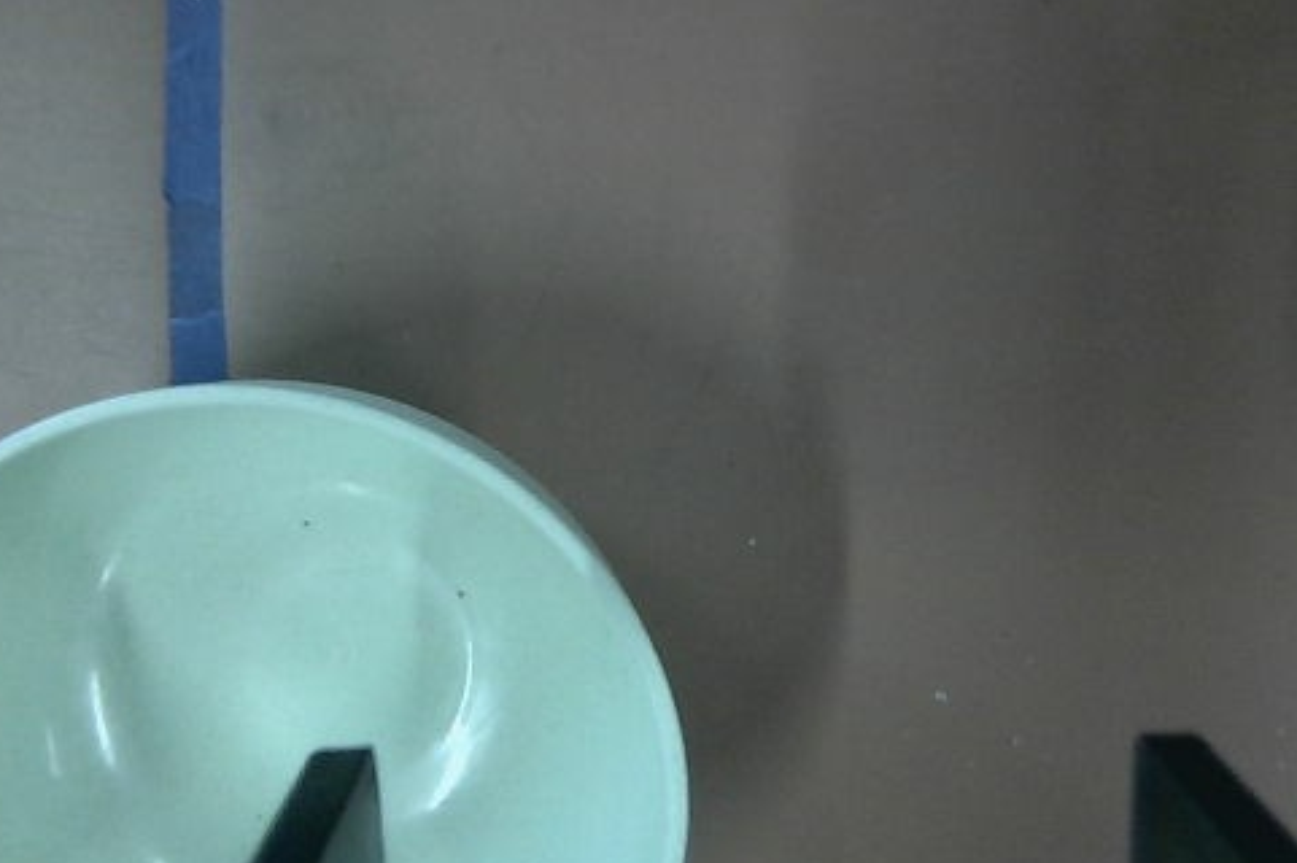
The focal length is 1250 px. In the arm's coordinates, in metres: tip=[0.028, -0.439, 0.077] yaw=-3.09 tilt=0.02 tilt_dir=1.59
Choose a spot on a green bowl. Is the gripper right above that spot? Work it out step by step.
Green bowl: at (168, 594)
Spot straight below the gripper: (718, 564)
Gap right in the picture ≈ -0.102 m
Gap up in the picture ≈ -0.001 m
Picture right, in the arm's axes = (cos(yaw), sin(yaw)) = (cos(-3.09), sin(-3.09)) = (-0.999, -0.052)
Picture up, in the arm's axes = (-sin(yaw), cos(yaw)) = (0.052, -0.999)
Move = gap right × picture right + gap up × picture up = -0.102 × (-0.999, -0.052) + (-0.001) × (0.052, -0.999) = (0.102, 0.006) m
Target = tip + move = (0.028, -0.439) + (0.102, 0.006) = (0.130, -0.433) m
Distance to move = √(0.102² + 0.006²) = 0.102 m
Lined up (within 0.02 m)? 0.102 ≥ 0.02, so no
